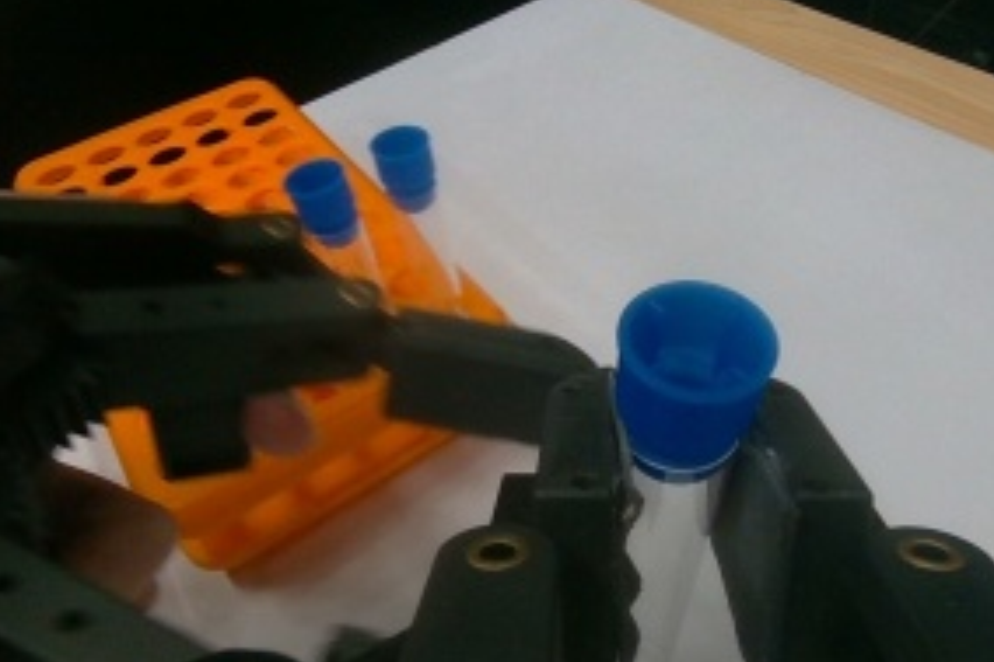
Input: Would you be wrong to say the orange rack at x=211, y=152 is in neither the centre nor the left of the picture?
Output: yes
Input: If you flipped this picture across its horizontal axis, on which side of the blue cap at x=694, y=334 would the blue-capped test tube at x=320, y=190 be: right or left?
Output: left
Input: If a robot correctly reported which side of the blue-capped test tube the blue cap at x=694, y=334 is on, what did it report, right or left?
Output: right
